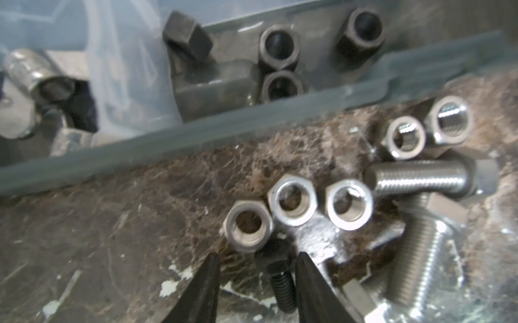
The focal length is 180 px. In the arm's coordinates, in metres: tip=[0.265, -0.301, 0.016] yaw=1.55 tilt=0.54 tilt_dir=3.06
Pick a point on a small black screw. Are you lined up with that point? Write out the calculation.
Small black screw: pixel (282, 285)
Where the gripper would land: (255, 265)
Offset right in the picture ≈ 0.013 m
Offset up in the picture ≈ -0.008 m
Picture right, in the arm's axes = (cos(yaw), sin(yaw)) = (cos(1.55), sin(1.55)) = (0.021, 1.000)
Picture up, in the arm's axes = (-sin(yaw), cos(yaw)) = (-1.000, 0.021)
Move = offset right × picture right + offset up × picture up = 0.013 × (0.021, 1.000) + (-0.008) × (-1.000, 0.021) = (0.008, 0.013) m
New position = tip + move = (0.265, -0.301) + (0.008, 0.013) = (0.273, -0.288) m
Distance to move = √(0.008² + 0.013²) = 0.015 m
Lined up (within 0.02 m)? 0.015 < 0.02, so yes
